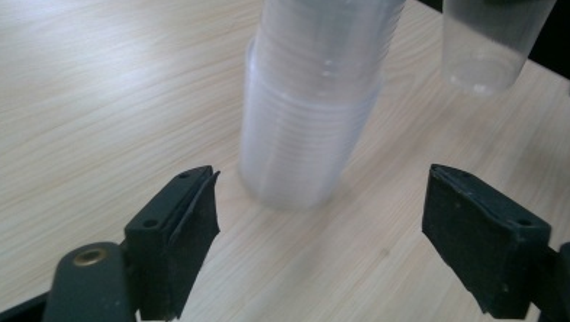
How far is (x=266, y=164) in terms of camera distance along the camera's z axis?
0.588ft

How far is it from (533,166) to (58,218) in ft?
1.218

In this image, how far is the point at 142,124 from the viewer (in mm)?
233

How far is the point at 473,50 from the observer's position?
0.599 feet

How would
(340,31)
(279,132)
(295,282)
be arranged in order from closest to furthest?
(340,31)
(279,132)
(295,282)

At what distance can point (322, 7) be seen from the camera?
11.2 cm

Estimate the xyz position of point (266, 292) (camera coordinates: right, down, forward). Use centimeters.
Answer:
(-1.0, 7.3, 17.3)

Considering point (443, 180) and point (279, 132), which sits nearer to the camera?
point (443, 180)

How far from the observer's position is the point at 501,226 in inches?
2.62

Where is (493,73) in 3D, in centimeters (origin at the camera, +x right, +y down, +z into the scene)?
(12.8, -5.4, 19.0)

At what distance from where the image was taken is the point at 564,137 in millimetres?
320

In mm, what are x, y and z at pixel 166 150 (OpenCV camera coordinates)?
(-84, -8, 222)

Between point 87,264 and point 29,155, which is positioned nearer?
point 87,264

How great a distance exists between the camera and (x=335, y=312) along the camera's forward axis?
0.172 m

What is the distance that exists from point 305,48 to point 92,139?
172mm

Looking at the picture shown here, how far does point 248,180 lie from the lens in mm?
202

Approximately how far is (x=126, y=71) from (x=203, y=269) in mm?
186

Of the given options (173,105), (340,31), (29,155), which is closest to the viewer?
(340,31)

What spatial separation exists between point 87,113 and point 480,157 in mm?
324

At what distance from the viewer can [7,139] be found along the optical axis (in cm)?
20.5

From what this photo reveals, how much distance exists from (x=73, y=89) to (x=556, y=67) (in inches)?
23.60

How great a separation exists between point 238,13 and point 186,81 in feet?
0.452
